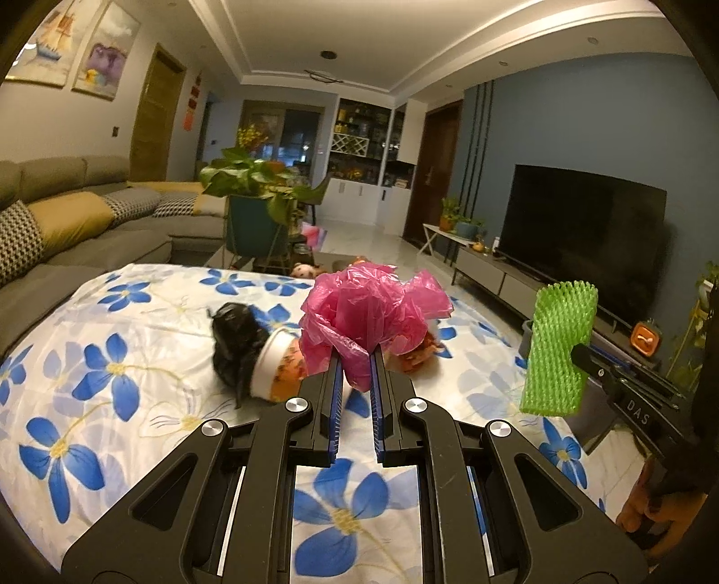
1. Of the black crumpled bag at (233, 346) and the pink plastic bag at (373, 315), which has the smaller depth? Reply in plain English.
The black crumpled bag at (233, 346) and the pink plastic bag at (373, 315) differ in depth, and the closer of them is the pink plastic bag.
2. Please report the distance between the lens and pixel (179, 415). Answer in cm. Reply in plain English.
From where the picture was taken, pixel (179, 415) is about 18.9 cm away.
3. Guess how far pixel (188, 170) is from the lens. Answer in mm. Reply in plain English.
From the lens, pixel (188, 170) is about 3346 mm away.
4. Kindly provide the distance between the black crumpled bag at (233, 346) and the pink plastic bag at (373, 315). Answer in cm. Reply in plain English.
The real-world distance between the black crumpled bag at (233, 346) and the pink plastic bag at (373, 315) is approximately 16.1 cm.
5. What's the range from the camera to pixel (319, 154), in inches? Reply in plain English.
The depth of pixel (319, 154) is 179.7 in.
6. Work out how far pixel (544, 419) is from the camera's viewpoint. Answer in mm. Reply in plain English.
Pixel (544, 419) is at a depth of 229 mm.
